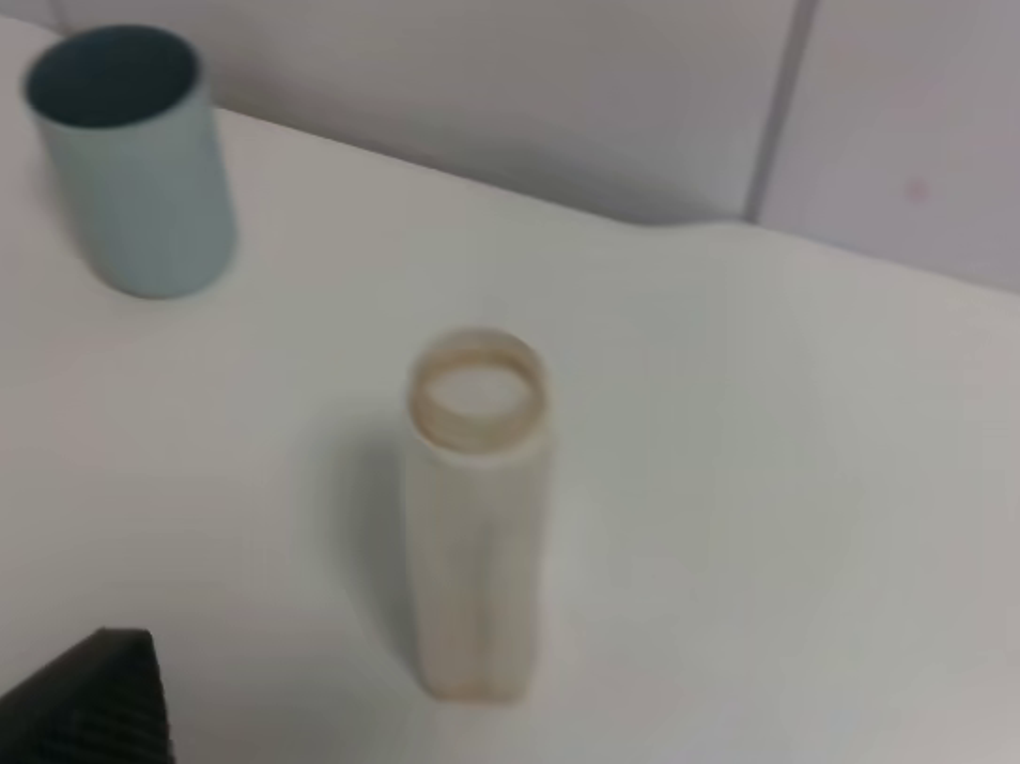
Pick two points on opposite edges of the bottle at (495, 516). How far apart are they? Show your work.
Actual span ≈ 4.1 cm
Endpoints: (403, 509), (546, 520)
Span in pixels = √((546 − 403)² + (520 − 509)²) = 143 px
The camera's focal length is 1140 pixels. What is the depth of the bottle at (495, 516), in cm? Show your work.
Distance from the camera = focal length × actual span / span in pixels = 1140 × 4.1 / 143 = 32.7 cm
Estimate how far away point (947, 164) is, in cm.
51.0
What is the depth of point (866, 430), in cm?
48.9
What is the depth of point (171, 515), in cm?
43.6
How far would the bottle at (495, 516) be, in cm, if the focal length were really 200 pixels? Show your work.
Distance from the camera = focal length × actual span / span in pixels = 200 × 4.1 / 143 = 5.7 cm
